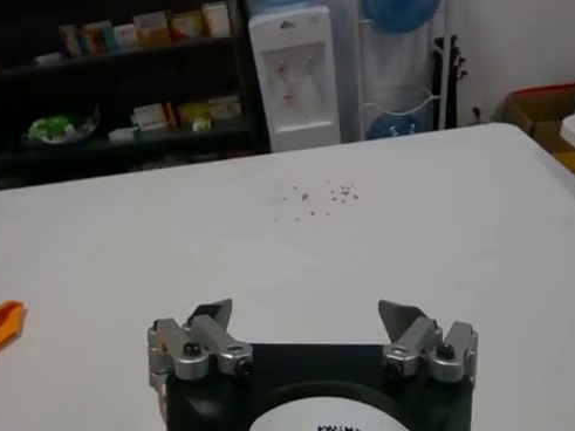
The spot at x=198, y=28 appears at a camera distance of 1.7 metres.
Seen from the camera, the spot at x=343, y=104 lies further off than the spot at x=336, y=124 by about 0.3 metres.
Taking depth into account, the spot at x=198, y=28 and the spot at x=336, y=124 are 0.7 metres apart.
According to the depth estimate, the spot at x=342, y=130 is 2.0 metres from the camera.
